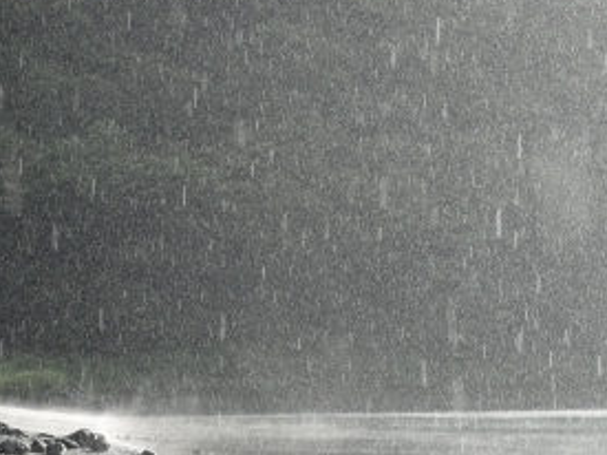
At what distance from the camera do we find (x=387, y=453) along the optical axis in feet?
159

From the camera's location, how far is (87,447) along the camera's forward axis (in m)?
39.4

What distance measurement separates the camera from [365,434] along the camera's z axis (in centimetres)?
6616

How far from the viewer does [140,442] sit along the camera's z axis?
4845cm

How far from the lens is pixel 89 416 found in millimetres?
71286

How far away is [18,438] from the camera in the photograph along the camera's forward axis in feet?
114

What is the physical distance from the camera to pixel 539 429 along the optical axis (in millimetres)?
73226

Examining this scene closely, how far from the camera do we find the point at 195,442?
5164 centimetres
